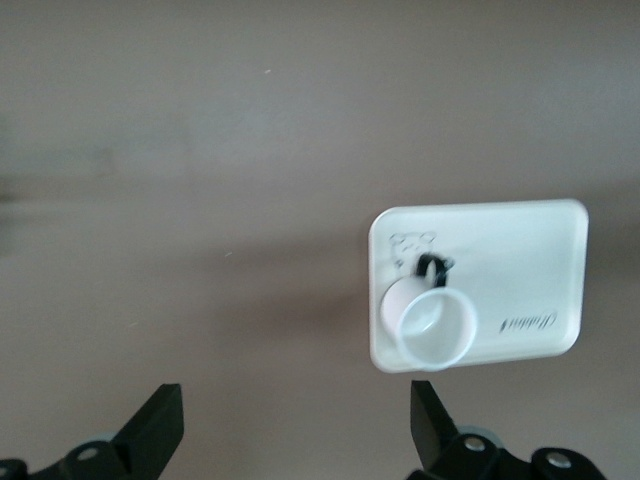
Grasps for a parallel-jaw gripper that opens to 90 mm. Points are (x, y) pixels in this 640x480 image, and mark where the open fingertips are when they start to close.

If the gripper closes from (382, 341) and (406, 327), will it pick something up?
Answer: Yes

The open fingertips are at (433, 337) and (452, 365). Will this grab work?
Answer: Yes

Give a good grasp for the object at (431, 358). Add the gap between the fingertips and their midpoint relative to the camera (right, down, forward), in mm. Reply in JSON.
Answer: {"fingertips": [[436, 314], [475, 290]], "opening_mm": 57, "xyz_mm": [161, 71, 470]}

